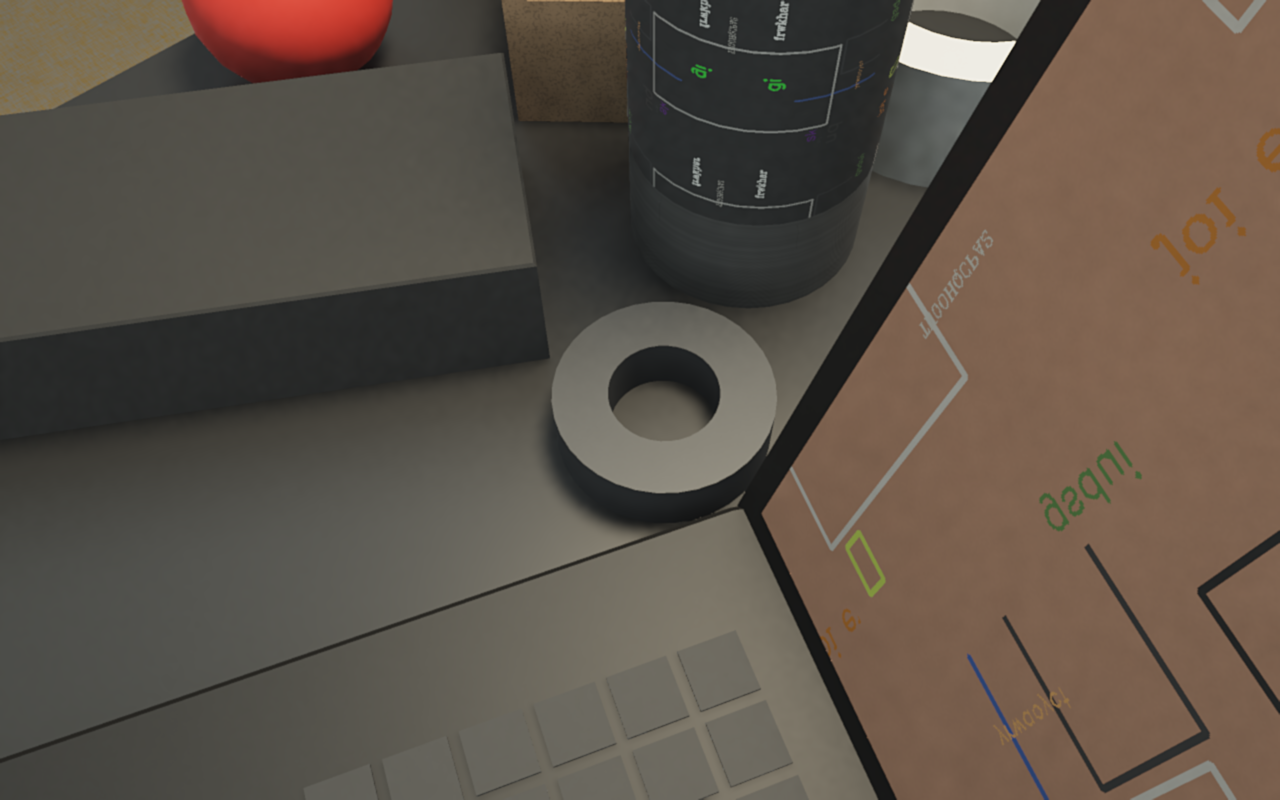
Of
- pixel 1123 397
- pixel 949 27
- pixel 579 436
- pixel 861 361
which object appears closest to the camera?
pixel 1123 397

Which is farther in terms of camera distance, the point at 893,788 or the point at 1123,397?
the point at 893,788

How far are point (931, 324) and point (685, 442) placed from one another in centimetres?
10.2

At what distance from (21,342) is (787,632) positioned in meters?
0.215

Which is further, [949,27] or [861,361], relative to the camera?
[949,27]

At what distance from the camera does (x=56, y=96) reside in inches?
67.03

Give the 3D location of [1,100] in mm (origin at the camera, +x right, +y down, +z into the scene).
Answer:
(-1008, -473, 1699)

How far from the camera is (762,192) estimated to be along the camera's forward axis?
29.7 centimetres

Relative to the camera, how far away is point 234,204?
30.6cm

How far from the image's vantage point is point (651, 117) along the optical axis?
295mm

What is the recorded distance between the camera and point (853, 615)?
250 millimetres

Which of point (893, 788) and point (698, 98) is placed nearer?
point (893, 788)

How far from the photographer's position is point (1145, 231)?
160mm

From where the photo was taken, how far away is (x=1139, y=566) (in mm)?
171

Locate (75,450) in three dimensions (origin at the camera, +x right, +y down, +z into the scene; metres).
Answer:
(-0.167, 0.015, 0.319)

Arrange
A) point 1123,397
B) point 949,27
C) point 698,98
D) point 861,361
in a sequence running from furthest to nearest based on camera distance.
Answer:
point 949,27 → point 698,98 → point 861,361 → point 1123,397

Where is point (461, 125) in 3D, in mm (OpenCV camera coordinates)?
(-53, -82, 322)

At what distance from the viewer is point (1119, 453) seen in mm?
171

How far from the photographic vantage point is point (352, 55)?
37.2 cm

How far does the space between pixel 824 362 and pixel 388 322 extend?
0.421 feet

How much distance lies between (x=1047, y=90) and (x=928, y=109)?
176mm

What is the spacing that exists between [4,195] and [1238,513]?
0.319 meters

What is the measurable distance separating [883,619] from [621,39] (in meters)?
0.212
